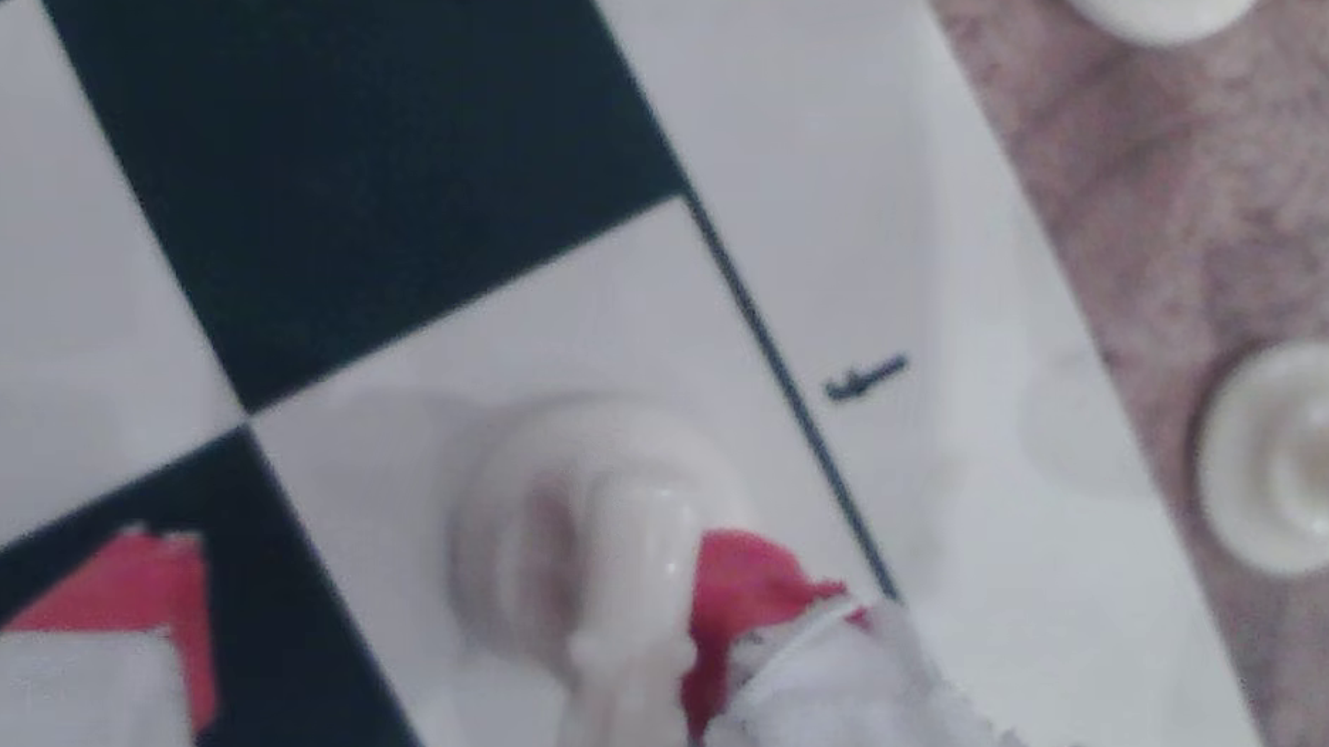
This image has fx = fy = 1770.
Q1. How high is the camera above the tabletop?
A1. Roughly 12.9 cm.

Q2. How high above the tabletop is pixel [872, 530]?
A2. Roughly 0.0 cm.

